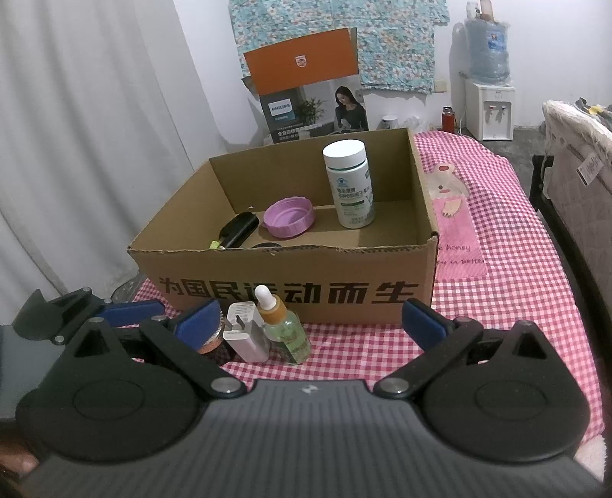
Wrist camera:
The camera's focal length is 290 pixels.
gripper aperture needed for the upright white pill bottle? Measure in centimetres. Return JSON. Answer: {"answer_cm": 5.2}
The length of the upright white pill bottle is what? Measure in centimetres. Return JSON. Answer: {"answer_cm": 11.7}
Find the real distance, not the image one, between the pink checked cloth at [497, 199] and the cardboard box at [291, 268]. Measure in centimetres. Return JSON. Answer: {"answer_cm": 31.0}
